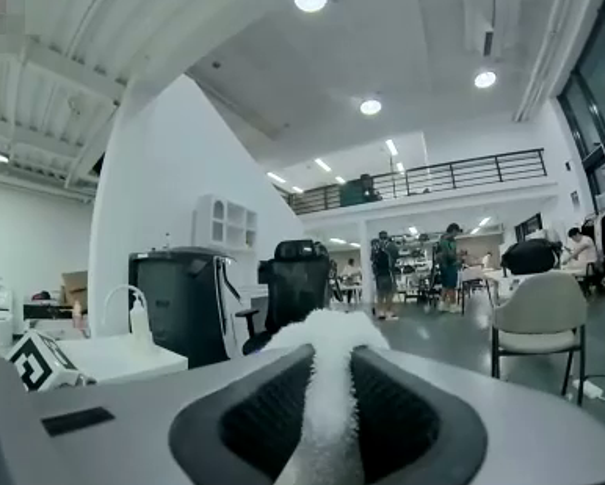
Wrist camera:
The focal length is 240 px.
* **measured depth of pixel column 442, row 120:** 5.64 m.
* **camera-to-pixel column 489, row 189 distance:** 4.84 m.
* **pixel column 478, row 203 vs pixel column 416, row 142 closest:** Pixel column 478, row 203.
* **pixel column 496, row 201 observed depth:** 4.82 m.
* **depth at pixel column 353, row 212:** 6.75 m.
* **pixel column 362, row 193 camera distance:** 6.84 m.
